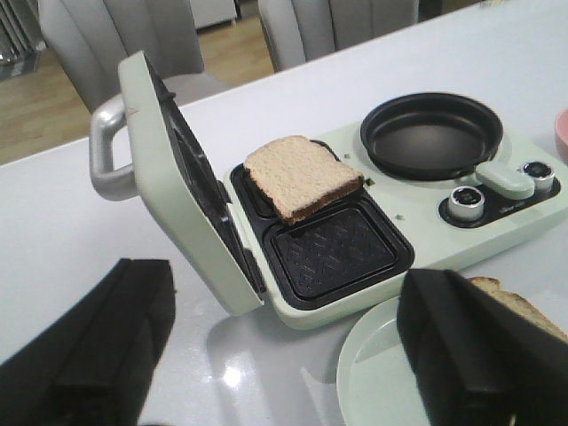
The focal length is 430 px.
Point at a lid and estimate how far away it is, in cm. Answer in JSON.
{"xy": [182, 194], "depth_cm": 27.7}
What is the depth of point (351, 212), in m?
0.484
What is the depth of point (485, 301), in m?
0.087
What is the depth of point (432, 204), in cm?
46.7
